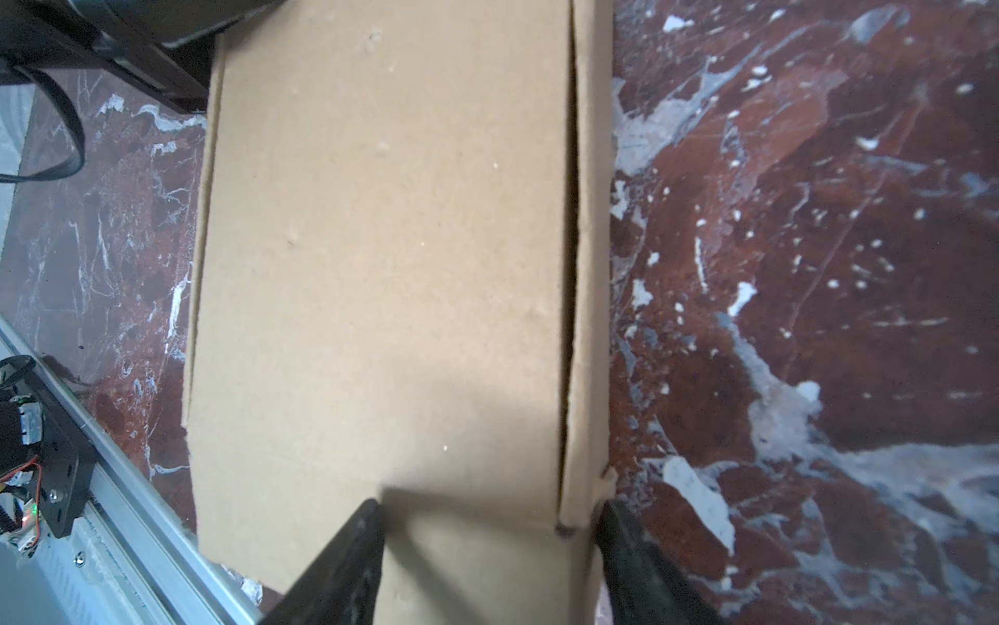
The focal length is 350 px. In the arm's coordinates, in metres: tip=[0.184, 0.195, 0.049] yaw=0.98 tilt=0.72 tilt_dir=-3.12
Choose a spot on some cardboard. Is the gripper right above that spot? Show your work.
Cardboard: pixel (397, 350)
Going straight down, the gripper lands at: (482, 517)
Offset right in the image ~ -0.019 m
Offset up in the image ~ 0.041 m
Image right, in the arm's axes = (cos(yaw), sin(yaw)) = (cos(0.98), sin(0.98)) = (0.557, 0.830)
Image up, in the arm's axes = (-sin(yaw), cos(yaw)) = (-0.830, 0.557)
Move = offset right * image right + offset up * image up = -0.019 * (0.557, 0.830) + 0.041 * (-0.830, 0.557) = (-0.045, 0.007) m
Goal = tip + move = (0.184, 0.195) + (-0.045, 0.007) = (0.139, 0.202) m
Distance to move = sqrt((-0.045)**2 + 0.007**2) = 0.046 m
Lined up (within 0.02 m)? 0.046 >= 0.02, so no
